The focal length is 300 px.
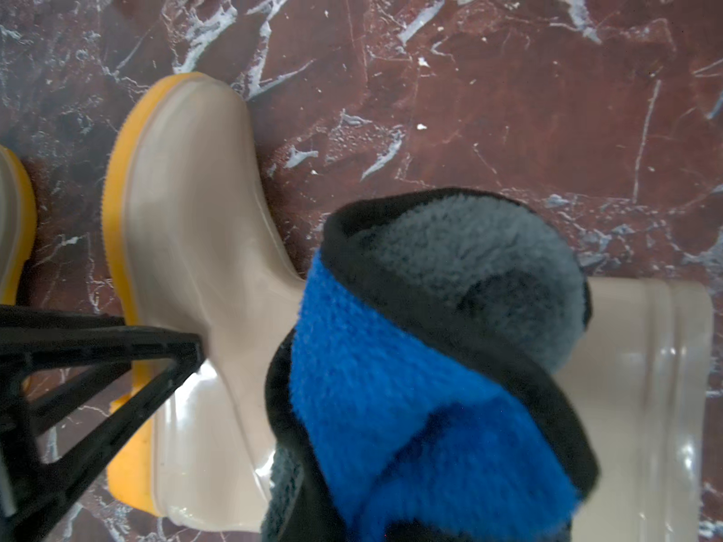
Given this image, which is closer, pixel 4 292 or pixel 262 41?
pixel 262 41

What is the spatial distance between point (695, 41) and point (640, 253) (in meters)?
0.10

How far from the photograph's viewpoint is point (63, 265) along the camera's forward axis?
0.27m

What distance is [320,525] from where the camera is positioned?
6.3 centimetres

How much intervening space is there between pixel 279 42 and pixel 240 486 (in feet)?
0.90

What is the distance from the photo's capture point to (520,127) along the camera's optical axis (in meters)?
0.18

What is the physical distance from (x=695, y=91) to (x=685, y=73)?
0.033 feet

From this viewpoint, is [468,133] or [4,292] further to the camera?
[4,292]

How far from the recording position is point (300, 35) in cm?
22.1

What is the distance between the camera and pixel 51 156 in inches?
11.26

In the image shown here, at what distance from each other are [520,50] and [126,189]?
8.97 inches

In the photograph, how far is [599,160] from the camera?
0.17 m

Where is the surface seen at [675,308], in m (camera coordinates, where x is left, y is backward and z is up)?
(-0.131, -0.134, -0.015)

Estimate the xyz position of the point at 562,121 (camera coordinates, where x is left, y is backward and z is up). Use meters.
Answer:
(-0.111, -0.173, 0.077)

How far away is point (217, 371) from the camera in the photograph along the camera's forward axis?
14.9 cm

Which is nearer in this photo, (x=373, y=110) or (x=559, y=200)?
(x=559, y=200)

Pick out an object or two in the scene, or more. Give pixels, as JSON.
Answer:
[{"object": "cloth", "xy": [414, 376]}]

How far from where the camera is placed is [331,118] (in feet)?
0.69
